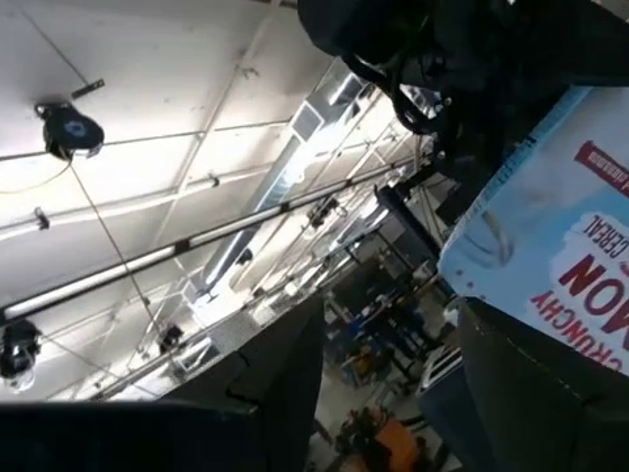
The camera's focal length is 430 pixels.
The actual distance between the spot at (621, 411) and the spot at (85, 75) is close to 283.2 cm.
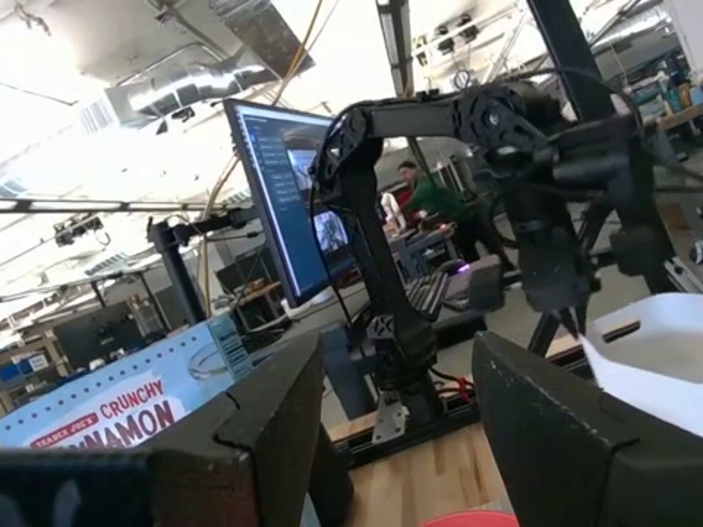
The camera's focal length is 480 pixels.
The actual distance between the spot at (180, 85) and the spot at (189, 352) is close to 352.6 cm.
